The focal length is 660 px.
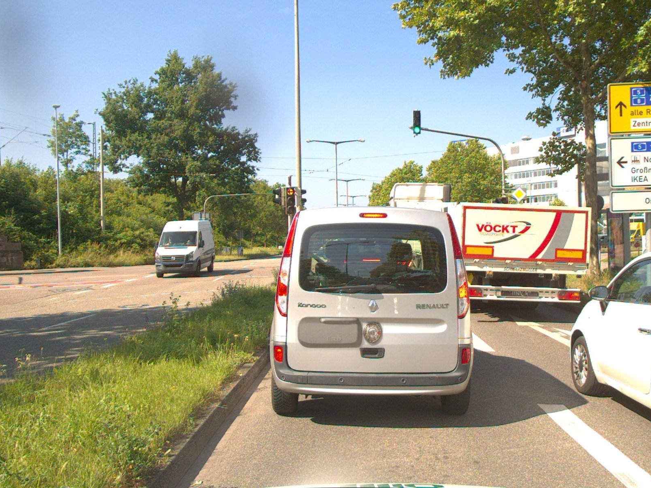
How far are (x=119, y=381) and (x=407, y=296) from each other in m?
2.70

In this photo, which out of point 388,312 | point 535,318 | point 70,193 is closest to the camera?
point 388,312

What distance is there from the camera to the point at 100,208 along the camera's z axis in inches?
2288

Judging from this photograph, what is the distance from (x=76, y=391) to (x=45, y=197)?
4760 cm

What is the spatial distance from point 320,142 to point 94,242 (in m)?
21.8

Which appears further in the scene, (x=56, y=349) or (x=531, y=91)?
(x=531, y=91)

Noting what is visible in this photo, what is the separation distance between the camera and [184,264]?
31.4 m

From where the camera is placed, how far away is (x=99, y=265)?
45.7m

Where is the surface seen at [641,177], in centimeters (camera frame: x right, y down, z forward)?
(745, -150, 1514)

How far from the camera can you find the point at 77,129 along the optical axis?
56.6 meters

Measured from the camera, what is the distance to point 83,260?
44.9 m

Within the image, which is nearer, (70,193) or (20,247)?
(20,247)

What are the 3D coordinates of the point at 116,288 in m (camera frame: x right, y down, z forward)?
(-7.99, 1.63, 25.63)

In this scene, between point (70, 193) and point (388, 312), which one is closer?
point (388, 312)

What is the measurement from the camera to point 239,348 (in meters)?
8.02

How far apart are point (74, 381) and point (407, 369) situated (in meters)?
3.06

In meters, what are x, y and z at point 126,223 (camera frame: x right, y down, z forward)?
(-15.55, -1.57, 52.29)

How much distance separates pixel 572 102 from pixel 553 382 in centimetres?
1744

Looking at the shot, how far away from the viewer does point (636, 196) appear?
15.2m

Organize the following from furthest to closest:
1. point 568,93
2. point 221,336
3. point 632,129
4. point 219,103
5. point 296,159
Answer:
point 219,103, point 296,159, point 568,93, point 632,129, point 221,336

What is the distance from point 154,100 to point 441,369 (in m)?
70.4

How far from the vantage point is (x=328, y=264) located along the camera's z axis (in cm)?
600

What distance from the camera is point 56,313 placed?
16481 mm
